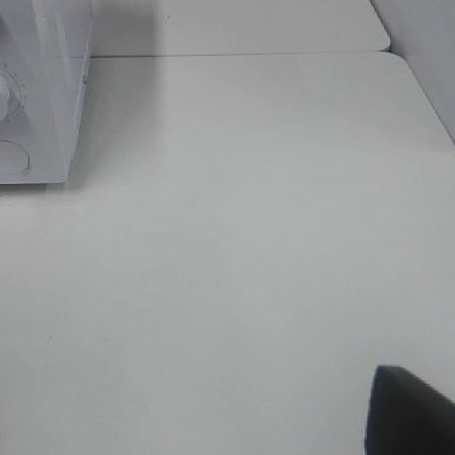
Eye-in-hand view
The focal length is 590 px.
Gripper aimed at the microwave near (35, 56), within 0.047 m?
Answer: No
